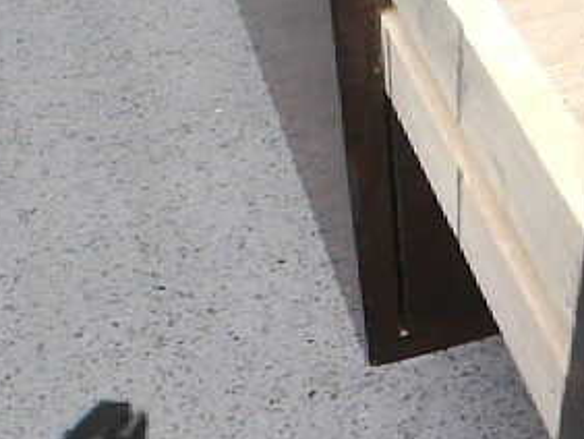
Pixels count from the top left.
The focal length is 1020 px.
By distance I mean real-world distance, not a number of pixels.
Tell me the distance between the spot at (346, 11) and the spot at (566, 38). 6.2 centimeters
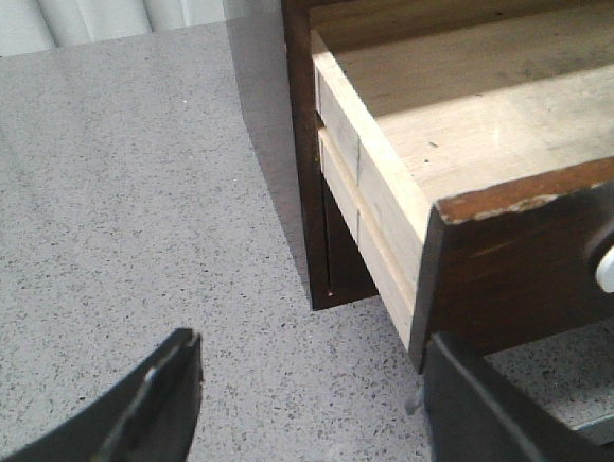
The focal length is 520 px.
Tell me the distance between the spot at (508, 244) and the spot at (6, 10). 70.8 centimeters
